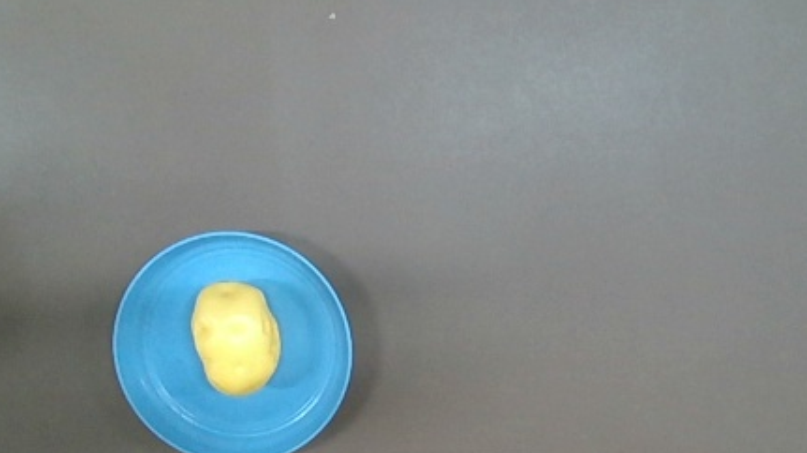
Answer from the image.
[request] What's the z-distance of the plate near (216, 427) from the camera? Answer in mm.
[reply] 615mm.
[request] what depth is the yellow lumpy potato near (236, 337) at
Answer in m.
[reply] 0.568m.
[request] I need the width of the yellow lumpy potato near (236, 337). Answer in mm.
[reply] 68mm.
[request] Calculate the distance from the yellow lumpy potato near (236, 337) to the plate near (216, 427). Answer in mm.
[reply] 98mm.
